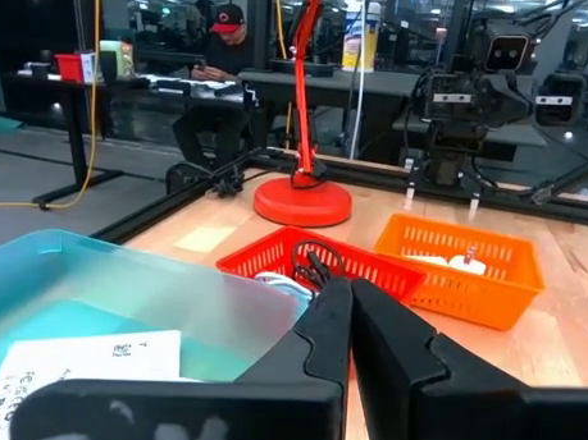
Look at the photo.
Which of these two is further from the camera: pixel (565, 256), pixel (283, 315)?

pixel (565, 256)

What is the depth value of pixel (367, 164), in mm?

approximately 827 mm

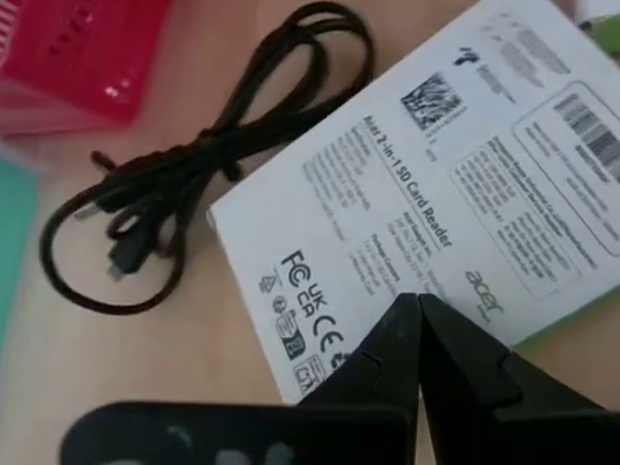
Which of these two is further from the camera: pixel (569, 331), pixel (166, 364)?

pixel (166, 364)

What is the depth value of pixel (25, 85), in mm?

approximately 176 mm

